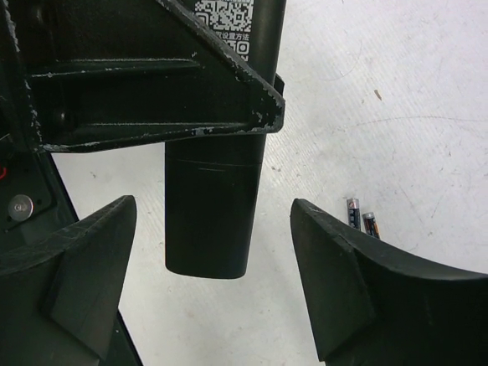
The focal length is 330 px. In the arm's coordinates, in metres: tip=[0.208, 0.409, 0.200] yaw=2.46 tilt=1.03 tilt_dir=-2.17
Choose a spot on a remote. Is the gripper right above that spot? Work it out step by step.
Remote: pixel (209, 216)
Where the gripper would land: (211, 205)
Error right in the picture: about 0.000 m
Error up in the picture: about -0.005 m
Picture right, in the arm's axes = (cos(yaw), sin(yaw)) = (cos(2.46), sin(2.46)) = (-0.777, 0.630)
Picture up, in the arm's axes = (-sin(yaw), cos(yaw)) = (-0.630, -0.777)
Move = error right * picture right + error up * picture up = 0.000 * (-0.777, 0.630) + (-0.005) * (-0.630, -0.777) = (0.003, 0.004) m
Target = tip + move = (0.208, 0.409) + (0.003, 0.004) = (0.211, 0.413) m
Distance to move = sqrt(0.003^2 + 0.004^2) = 0.005 m
Lined up (within 0.02 m)? 0.005 < 0.02, so yes
